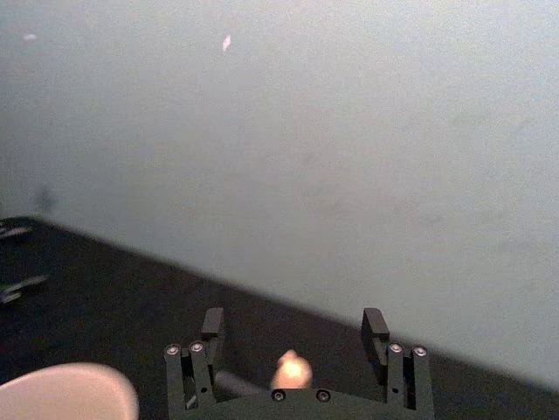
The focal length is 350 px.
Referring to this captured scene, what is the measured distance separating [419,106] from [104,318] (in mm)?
476

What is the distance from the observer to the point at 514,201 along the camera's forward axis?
360 millimetres

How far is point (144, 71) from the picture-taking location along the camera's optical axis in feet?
1.739

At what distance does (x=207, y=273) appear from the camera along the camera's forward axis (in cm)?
59.0

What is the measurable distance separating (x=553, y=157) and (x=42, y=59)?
792mm

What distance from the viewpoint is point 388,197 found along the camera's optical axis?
420mm

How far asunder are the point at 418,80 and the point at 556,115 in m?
0.132

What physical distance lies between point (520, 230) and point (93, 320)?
528 millimetres

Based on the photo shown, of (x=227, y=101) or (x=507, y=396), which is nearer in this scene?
(x=507, y=396)

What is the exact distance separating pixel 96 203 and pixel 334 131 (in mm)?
499

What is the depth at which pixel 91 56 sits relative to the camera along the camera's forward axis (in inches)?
22.43

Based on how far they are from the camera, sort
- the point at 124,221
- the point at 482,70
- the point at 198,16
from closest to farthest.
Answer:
1. the point at 482,70
2. the point at 198,16
3. the point at 124,221

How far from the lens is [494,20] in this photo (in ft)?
1.079

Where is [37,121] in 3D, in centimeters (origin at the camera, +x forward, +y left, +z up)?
(68.1, 47.8, 17.8)

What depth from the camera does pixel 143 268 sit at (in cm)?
58.5

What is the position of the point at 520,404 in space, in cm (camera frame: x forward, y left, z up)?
(35.5, -25.2, -20.2)

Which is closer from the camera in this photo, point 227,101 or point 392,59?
point 392,59

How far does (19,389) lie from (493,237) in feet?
1.551

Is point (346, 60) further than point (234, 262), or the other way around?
point (234, 262)

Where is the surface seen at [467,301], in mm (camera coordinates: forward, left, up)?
(411, -229, -110)

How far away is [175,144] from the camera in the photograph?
1.784 feet

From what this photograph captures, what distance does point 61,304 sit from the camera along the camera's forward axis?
48.6 cm

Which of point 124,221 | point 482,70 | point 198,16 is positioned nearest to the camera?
point 482,70
